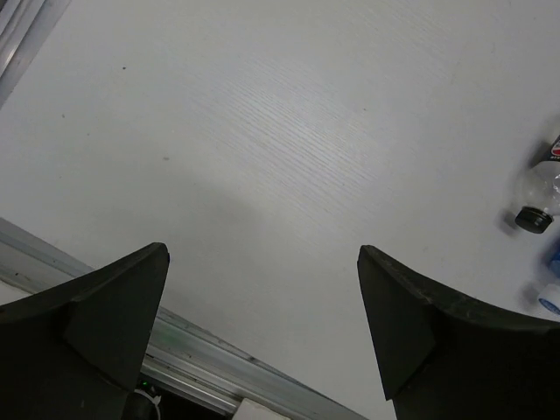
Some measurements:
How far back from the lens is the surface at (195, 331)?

36.1 centimeters from the camera.

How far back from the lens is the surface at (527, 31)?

40.0 centimeters from the camera.

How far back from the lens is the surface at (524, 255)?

41.3 centimeters from the camera.

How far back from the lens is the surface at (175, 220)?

35.3 centimeters from the camera.

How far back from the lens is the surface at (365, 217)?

38.2 centimeters from the camera.

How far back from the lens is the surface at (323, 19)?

36.6 centimeters from the camera.

